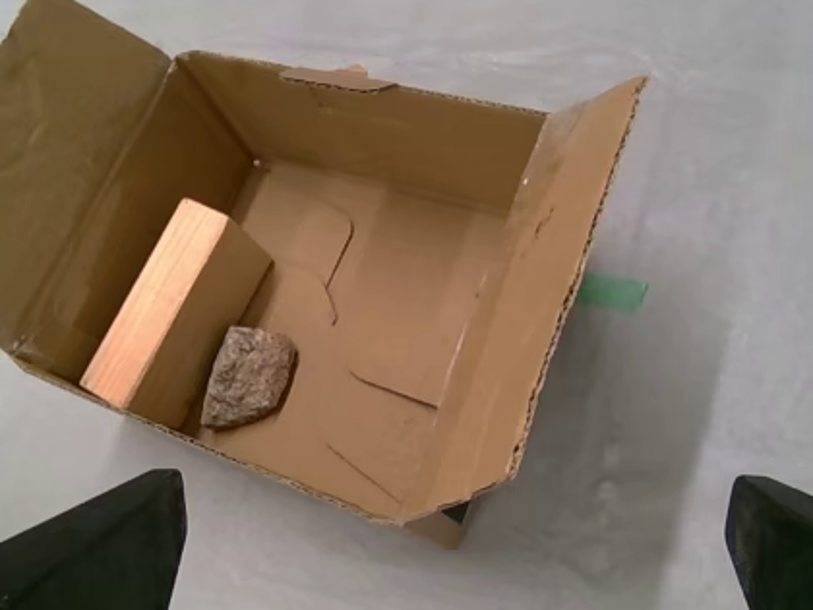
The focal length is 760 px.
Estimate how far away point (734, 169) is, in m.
0.426
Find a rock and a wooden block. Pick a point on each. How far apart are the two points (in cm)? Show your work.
Rock: at (256, 359), depth ≈ 44.1 cm
Wooden block: at (196, 285), depth ≈ 42.6 cm
Difference in the image plane ≈ 5.2 cm
Depth difference = 44.1 − 42.6 = 1.5 cm
Straight-line distance = √(difference in the image plane² + depth difference²) = √(5.2² + 1.5²) = 5.4 cm
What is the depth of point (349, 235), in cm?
47.7
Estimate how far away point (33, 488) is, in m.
0.485
